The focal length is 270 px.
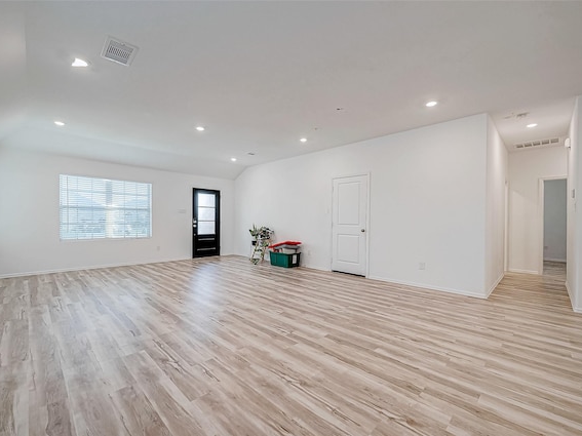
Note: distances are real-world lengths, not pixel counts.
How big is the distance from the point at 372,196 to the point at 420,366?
12.0ft

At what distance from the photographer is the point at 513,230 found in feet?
20.7

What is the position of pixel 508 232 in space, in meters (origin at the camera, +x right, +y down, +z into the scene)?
(4.98, 0.33, 6.35)

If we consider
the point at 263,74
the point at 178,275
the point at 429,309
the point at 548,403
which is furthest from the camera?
the point at 178,275

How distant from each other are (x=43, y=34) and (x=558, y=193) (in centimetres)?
1167

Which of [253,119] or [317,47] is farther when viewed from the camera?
[253,119]

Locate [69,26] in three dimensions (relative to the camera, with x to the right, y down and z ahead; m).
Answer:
(-1.79, -1.55, 2.12)

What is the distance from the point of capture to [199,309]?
3.46 meters

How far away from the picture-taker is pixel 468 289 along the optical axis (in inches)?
168

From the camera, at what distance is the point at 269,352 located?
2.38 meters

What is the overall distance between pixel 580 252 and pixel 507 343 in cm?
200

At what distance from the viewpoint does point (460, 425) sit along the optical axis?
158cm

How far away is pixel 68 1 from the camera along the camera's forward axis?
6.13ft

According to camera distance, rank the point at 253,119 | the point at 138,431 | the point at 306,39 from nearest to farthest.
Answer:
the point at 138,431 < the point at 306,39 < the point at 253,119

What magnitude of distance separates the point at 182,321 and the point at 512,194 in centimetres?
735

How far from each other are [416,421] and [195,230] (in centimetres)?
736

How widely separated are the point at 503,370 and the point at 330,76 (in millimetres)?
3153

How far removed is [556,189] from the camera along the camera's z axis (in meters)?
8.22

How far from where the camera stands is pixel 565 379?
2.07m

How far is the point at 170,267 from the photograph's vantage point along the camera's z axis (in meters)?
6.46

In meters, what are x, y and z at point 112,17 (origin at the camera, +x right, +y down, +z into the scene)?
(-1.39, -1.55, 2.05)

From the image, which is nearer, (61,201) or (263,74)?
(263,74)

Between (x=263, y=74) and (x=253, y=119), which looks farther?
(x=253, y=119)
